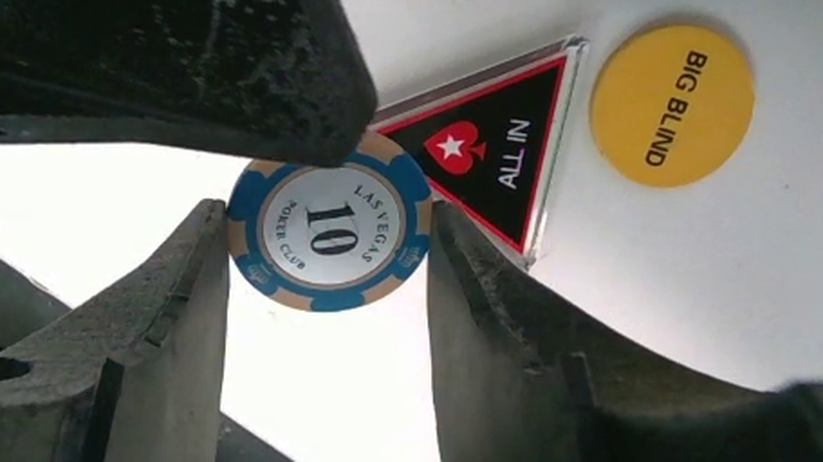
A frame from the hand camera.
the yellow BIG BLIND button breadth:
1.9 inches
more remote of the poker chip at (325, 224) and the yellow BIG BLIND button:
The yellow BIG BLIND button
